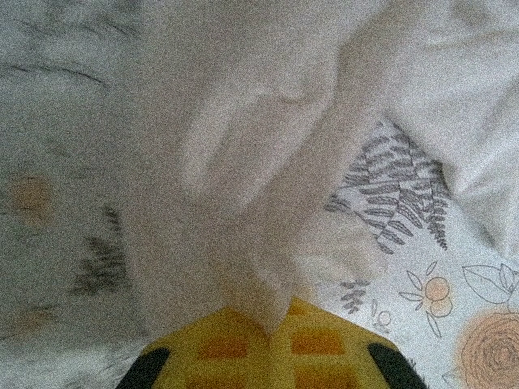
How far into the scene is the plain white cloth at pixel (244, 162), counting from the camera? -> 0.099m
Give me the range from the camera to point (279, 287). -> 0.087m
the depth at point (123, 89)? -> 0.106m
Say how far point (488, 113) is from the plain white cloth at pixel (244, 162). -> 0.086m
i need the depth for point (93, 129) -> 0.106m
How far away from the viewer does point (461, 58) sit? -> 0.105m
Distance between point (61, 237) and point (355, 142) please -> 0.103m
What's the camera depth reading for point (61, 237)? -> 0.107m
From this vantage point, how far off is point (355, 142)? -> 0.098m
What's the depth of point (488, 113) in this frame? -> 0.107m
